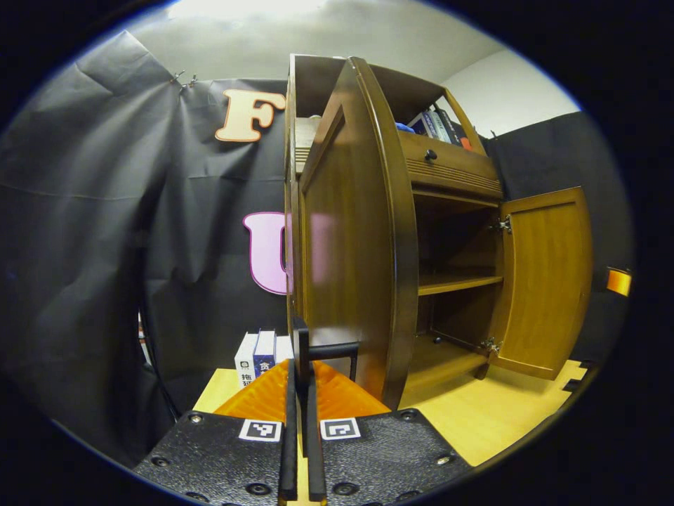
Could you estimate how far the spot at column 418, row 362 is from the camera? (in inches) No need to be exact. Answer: 24
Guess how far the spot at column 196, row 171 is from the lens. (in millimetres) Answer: 586
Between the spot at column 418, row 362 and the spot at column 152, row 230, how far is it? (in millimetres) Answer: 895
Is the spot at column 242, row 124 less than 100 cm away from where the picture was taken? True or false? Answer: true
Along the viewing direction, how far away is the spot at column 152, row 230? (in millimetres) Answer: 442
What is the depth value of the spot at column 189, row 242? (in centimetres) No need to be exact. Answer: 56
